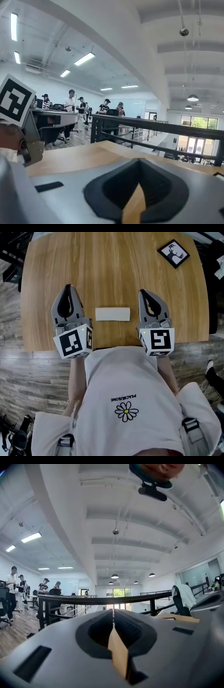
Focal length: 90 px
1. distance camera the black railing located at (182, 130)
Depth: 52 cm.
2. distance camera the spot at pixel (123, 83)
Depth: 575 cm.
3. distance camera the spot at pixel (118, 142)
Depth: 200 cm.
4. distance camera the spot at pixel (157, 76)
Depth: 295 cm.
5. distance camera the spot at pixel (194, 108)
Depth: 380 cm.
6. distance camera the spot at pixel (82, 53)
Depth: 370 cm.
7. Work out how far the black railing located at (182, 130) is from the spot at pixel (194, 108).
Straight line: 566 cm.
